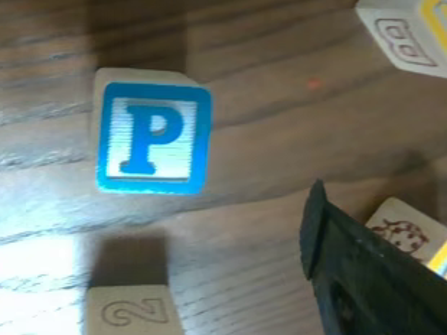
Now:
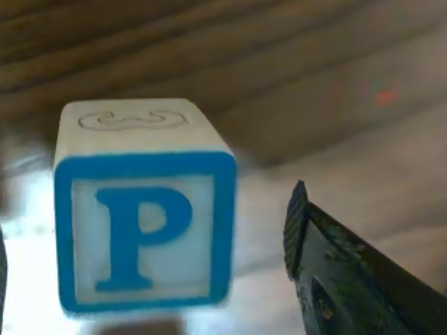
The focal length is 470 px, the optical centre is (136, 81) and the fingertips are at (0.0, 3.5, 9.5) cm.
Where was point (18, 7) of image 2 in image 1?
[73, 2]
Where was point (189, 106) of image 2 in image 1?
[182, 74]
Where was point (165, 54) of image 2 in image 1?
[168, 40]
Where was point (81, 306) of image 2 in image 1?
[108, 179]
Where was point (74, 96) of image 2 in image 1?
[104, 64]
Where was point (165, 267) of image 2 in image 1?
[163, 159]
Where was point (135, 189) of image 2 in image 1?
[150, 106]
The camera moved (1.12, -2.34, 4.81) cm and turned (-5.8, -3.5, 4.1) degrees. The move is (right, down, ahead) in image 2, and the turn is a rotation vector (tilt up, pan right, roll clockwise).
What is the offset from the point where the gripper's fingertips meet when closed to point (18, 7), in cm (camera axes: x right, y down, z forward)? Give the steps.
In image 1: (73, 2)
Lens distortion: small
With the camera's turn undone = (73, 2) rotated by (5.8, 3.5, -4.1) degrees = (94, -43)
Parallax in x = 94 - 18 = 76 px
Pixels from centre = 94 - 136 = -42 px
Depth = (focal length * move right - pixels from centre * move ahead) / parallax = (470 * 1.12 - (-42) * 4.81) / 76 = (526.4 - (-202.02)) / 76 = 728.42 / 76 = 9.6 cm
Right of the camera = (x - centre x) * depth / focal length = (18 - 136) * 9.6 / 470 = -2.4 cm
Down from the camera = (y - centre y) * depth / focal length = (7 - 81) * 9.6 / 470 = -1.5 cm
Offset = (right, down, depth) - fingertips = (-2.4, -1.5, 9.6) - (0.0, 3.5, 9.5) = (-2.4, -5.0, 0.1) cm
Between the fingers? no
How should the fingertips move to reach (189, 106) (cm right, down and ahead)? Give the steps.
In image 1: (182, 74)
Lens distortion: small
With the camera's turn undone = (182, 74) rotated by (5.8, 3.5, -4.1) degrees = (209, 22)
Parallax in y = 22 - 106 = -84 px
Pixels from centre = 22 - 81 = -59 px
Depth = (focal length * move down - pixels from centre * move ahead) / parallax = (470 * (-2.34) - (-59) * 4.81) / (-84) = (-1099.8 - (-283.79)) / (-84) = -816.01 / (-84) = 9.7 cm
Right of the camera = (x - centre x) * depth / focal length = (189 - 136) * 9.7 / 470 = 1.1 cm
Down from the camera = (y - centre y) * depth / focal length = (106 - 81) * 9.7 / 470 = 0.5 cm
Offset = (right, down, depth) - fingertips = (1.1, 0.5, 9.7) - (0.0, 3.5, 9.5) = (1.1, -3.0, 0.2) cm
Between the fingers? no
